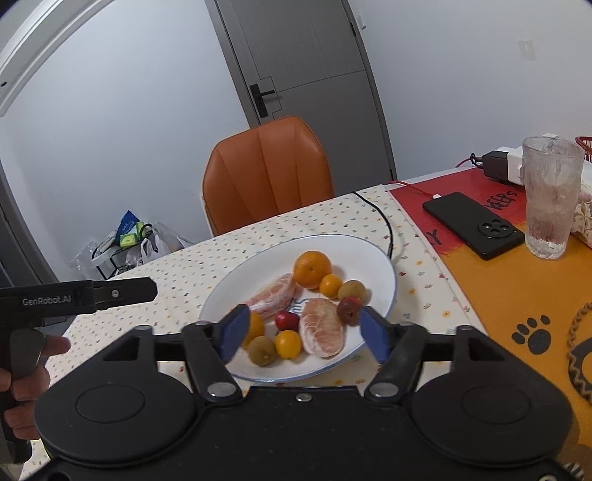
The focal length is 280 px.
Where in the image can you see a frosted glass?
[551,196]

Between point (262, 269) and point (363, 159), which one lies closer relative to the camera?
point (262, 269)

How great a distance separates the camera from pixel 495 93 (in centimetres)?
59.5

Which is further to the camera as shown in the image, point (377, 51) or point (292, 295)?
point (377, 51)

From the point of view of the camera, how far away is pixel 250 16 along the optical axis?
131.6cm

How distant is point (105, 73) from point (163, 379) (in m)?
2.336

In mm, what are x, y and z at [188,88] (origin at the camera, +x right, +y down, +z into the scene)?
(-781, -1049, 1536)

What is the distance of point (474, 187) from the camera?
16.20 inches

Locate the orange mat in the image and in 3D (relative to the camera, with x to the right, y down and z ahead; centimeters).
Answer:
(500, 289), at (19.9, 4.6, 22.6)

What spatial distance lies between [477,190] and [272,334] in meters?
0.402

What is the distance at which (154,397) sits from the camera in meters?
0.048

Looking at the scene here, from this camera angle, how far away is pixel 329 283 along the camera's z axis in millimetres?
283

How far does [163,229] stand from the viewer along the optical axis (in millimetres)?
1794

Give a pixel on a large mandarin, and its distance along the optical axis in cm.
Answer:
[312,269], 29.8 cm

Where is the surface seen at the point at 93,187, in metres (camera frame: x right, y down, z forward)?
(-1.745, -0.469, 1.760)

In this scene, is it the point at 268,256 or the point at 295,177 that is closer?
the point at 268,256

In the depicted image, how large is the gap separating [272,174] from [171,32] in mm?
1461

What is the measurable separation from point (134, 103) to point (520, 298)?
2.213 m

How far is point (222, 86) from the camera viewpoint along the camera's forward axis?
156.0 cm

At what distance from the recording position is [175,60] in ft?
4.648
